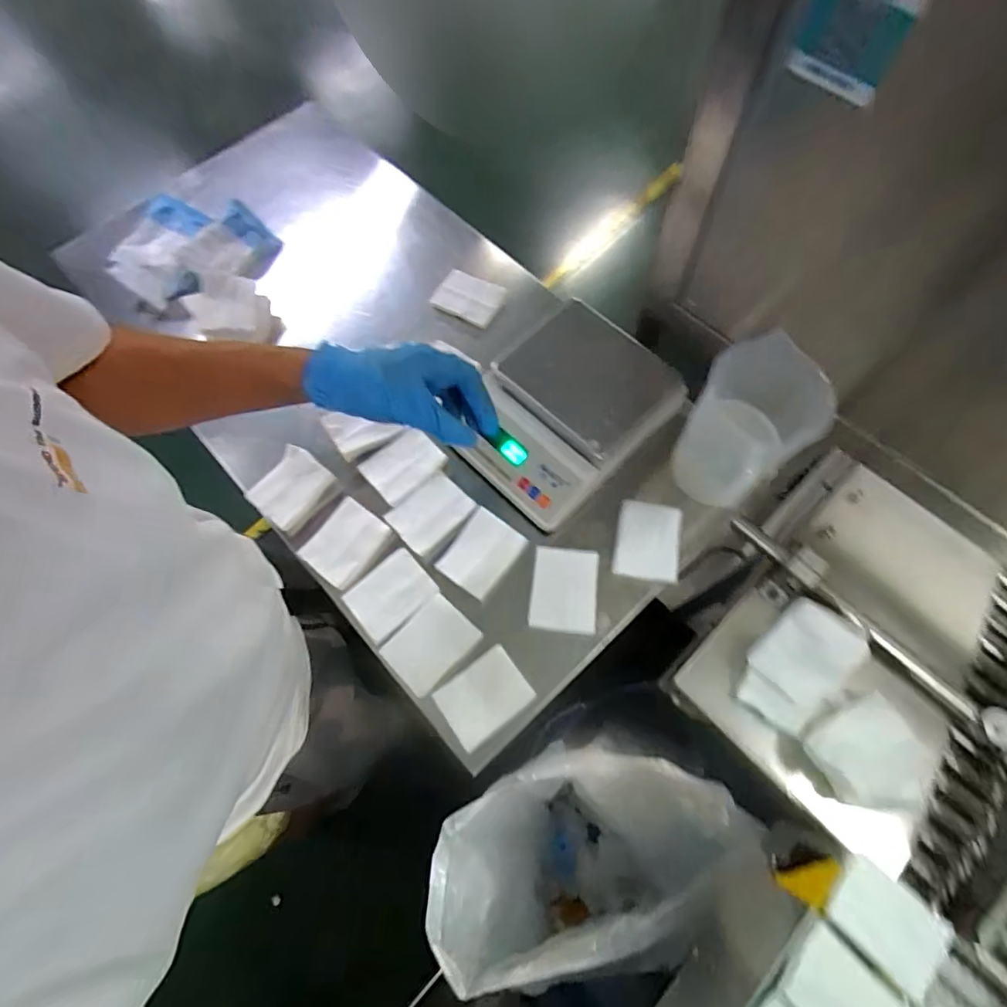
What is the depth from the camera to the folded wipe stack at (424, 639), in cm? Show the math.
Edges: (399, 680), (464, 615)
Physical size parallel to the image plane ~ 10.1 cm
Size in pixels = sqrt((464 - 399)**2 + (680 - 615)**2) = 92 px
Focal length ~ 530 px
Depth = focal length * physical size / size in pixels = 530 * 10.1 / 92 = 58.2 cm
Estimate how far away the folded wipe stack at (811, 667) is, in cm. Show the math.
Edges: (839, 615), (761, 717)
Physical size parallel to the image plane ~ 13.2 cm
Size in pixels = sqrt((839 - 761)**2 + (717 - 615)**2) = 128 px
Depth = focal length * physical size / size in pixels = 530 * 13.2 / 128 = 54.7 cm
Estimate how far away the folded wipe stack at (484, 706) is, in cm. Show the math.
Edges: (448, 726), (520, 671)
Physical size parallel to the image plane ~ 9.5 cm
Size in pixels = sqrt((520 - 448)**2 + (726 - 671)**2) = 91 px
Depth = focal length * physical size / size in pixels = 530 * 9.5 / 91 = 55.3 cm
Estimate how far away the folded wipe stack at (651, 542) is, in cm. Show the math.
Edges: (655, 503), (643, 581)
Physical size parallel to the image plane ~ 9.0 cm
Size in pixels = sqrt((655 - 643)**2 + (581 - 503)**2) = 79 px
Depth = focal length * physical size / size in pixels = 530 * 9.0 / 79 = 60.4 cm
